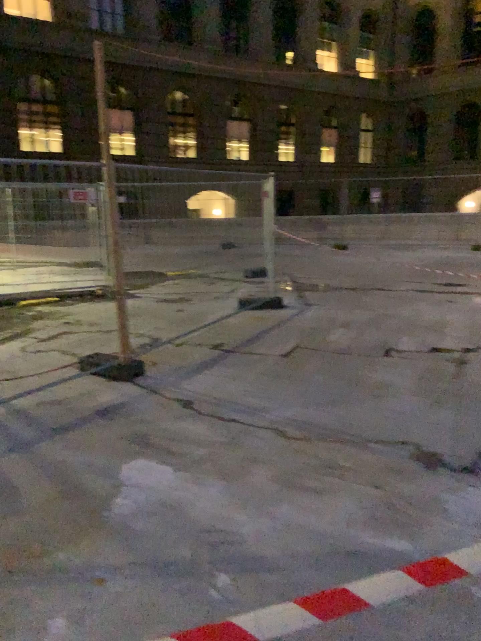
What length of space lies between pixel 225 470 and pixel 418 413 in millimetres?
1615

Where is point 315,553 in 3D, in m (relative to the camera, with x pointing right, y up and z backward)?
(0.35, -1.10, -2.44)

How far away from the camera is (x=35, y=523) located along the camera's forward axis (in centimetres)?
275

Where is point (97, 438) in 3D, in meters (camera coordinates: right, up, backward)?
(-0.99, -0.87, -3.72)

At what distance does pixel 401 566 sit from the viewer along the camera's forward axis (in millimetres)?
2338

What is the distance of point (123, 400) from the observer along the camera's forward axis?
437cm

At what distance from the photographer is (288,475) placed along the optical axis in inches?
124

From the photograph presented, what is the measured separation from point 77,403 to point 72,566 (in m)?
2.04

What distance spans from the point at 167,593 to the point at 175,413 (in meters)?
1.96

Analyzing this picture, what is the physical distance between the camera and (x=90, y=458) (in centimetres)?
344

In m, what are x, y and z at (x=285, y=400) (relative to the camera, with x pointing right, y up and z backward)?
(0.38, -0.71, -4.34)

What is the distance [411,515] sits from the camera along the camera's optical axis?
2703 millimetres

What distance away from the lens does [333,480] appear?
3.09 m

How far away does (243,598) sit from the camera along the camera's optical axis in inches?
86.0

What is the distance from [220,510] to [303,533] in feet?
1.53

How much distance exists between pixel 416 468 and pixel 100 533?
1836 millimetres

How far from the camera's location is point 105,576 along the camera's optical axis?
234 cm
